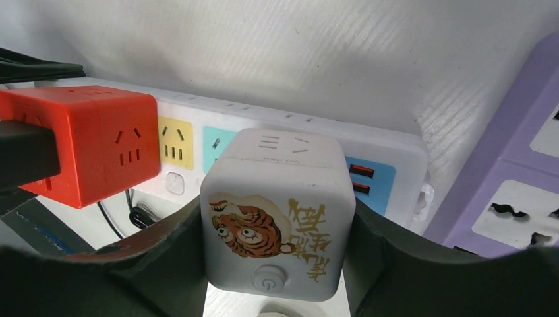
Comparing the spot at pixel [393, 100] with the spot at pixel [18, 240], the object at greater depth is the spot at pixel [18, 240].
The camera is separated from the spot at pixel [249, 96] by 20 cm.
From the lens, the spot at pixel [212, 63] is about 20 cm away.
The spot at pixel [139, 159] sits 19 cm from the camera.
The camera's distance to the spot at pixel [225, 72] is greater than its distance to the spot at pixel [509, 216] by 6 cm.
